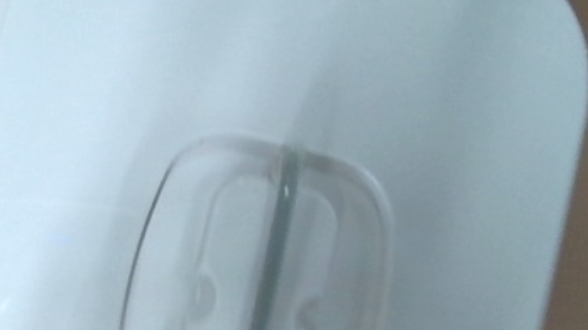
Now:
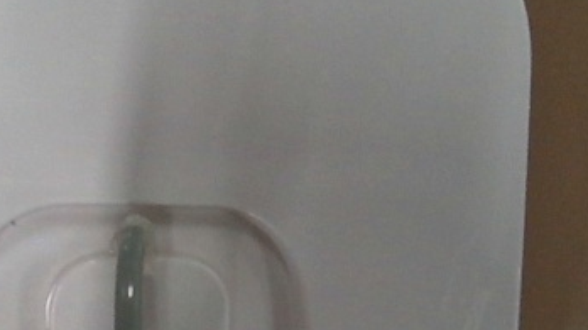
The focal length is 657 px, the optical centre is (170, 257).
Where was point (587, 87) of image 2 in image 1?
out of view
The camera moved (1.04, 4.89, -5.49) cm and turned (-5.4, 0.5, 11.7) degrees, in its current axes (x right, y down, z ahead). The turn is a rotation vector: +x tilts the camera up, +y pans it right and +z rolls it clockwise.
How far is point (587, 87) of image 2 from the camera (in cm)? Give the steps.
Same point in image 1: out of view, so can't triangulate
Estimated depth ≈ 47.9 cm
